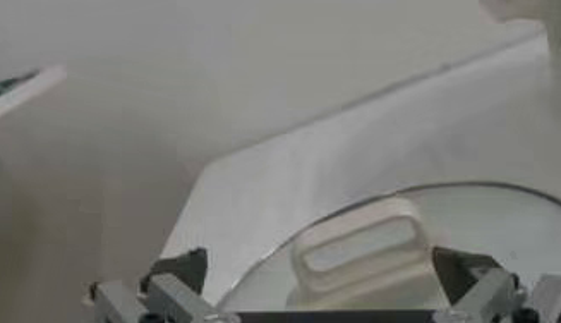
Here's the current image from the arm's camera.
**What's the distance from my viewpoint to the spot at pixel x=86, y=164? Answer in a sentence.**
The estimated depth of the spot at pixel x=86, y=164 from the camera is 849 mm.

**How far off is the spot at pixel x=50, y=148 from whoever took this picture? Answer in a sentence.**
Along the camera's viewing axis, the spot at pixel x=50, y=148 is 845 mm out.

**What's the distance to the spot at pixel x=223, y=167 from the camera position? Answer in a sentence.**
Seen from the camera, the spot at pixel x=223, y=167 lies at a depth of 746 mm.

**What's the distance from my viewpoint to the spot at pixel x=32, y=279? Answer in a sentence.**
The camera is separated from the spot at pixel x=32, y=279 by 939 mm.

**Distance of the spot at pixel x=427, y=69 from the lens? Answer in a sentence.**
The image puts the spot at pixel x=427, y=69 at a depth of 742 mm.

